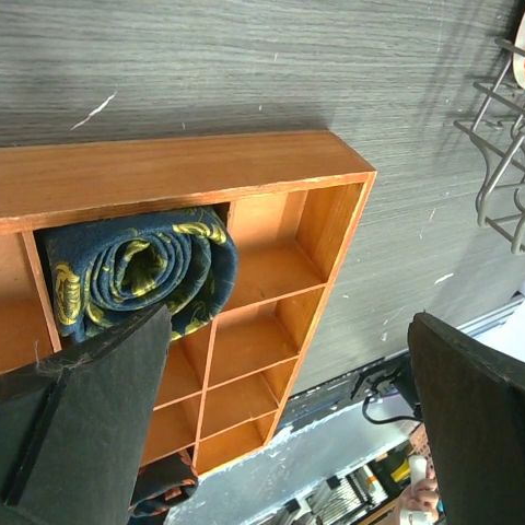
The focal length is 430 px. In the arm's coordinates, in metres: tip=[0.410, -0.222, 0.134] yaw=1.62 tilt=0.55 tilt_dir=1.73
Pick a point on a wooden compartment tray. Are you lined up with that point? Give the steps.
Wooden compartment tray: pixel (164, 176)
Going straight down, the gripper lands at: (207, 202)
Gap right in the image: about -0.012 m
Gap up in the image: about 0.009 m
Image right, in the arm's axes = (cos(yaw), sin(yaw)) = (cos(1.62), sin(1.62)) = (-0.049, 0.999)
Image up, in the arm's axes = (-sin(yaw), cos(yaw)) = (-0.999, -0.049)
Move = gap right * image right + gap up * image up = -0.012 * (-0.049, 0.999) + 0.009 * (-0.999, -0.049) = (-0.008, -0.012) m
Goal = tip + move = (0.410, -0.222) + (-0.008, -0.012) = (0.402, -0.234) m
Distance to move = sqrt((-0.008)^2 + (-0.012)^2) = 0.014 m
Lined up (within 0.02 m)? 0.014 < 0.02, so yes
